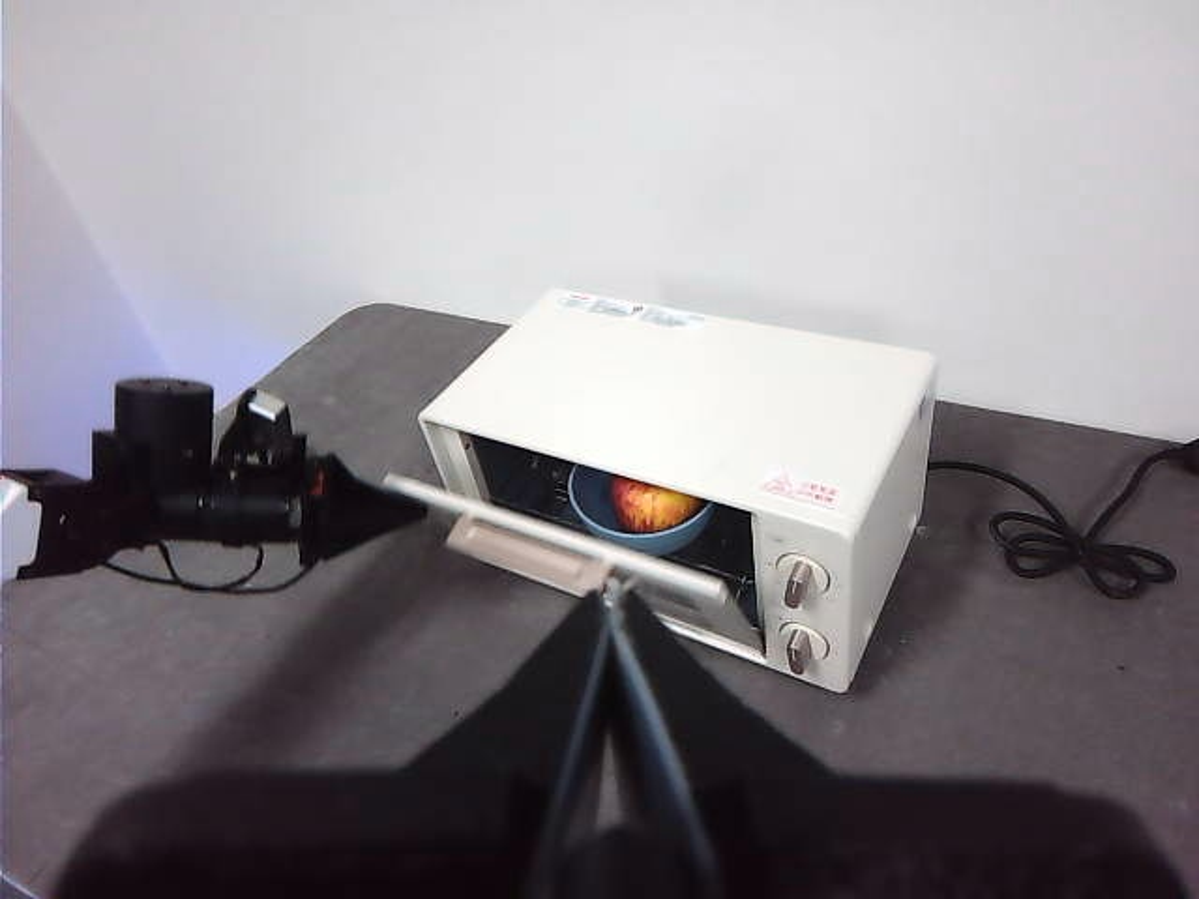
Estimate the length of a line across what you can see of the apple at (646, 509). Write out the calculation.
Real span ~ 5.6 cm
Opposite edges: (614, 501), (685, 519)
Apparent span = sqrt((685 - 614)**2 + (519 - 501)**2) = 73 px
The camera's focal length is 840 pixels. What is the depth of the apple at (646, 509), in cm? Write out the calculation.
Distance from the camera = focal length * real span / apparent span = 840 * 5.6 / 73 = 64.4 cm
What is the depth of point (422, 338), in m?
1.169
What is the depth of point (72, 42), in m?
1.175
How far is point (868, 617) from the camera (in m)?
0.637
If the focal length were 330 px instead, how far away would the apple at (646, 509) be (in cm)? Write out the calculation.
Distance from the camera = focal length * real span / apparent span = 330 * 5.6 / 73 = 25.3 cm
